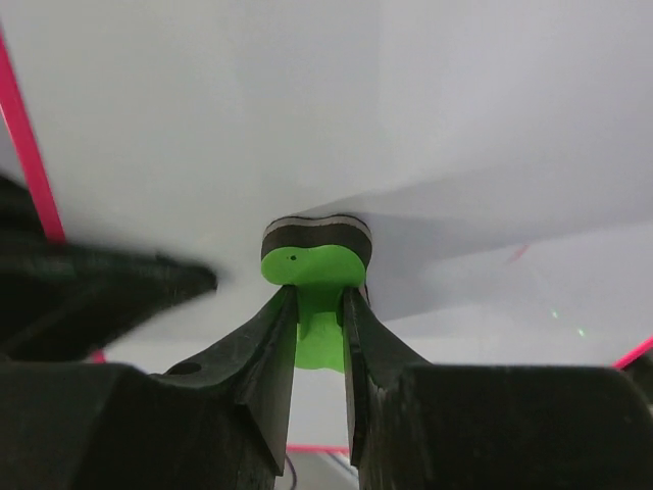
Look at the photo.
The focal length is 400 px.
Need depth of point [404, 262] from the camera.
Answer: ~17.9 cm.
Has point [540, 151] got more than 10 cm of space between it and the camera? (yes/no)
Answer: Yes.
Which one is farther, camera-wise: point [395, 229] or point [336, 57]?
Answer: Point [395, 229].
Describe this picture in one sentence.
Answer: A bright green object with a dark grey layered edge is held in front of a smooth, pale surface.
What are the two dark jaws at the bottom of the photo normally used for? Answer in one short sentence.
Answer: They are used for gripping and holding things.
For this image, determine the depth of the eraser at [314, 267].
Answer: ~13.0 cm.
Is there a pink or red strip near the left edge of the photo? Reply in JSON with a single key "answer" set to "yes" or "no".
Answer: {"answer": "yes"}
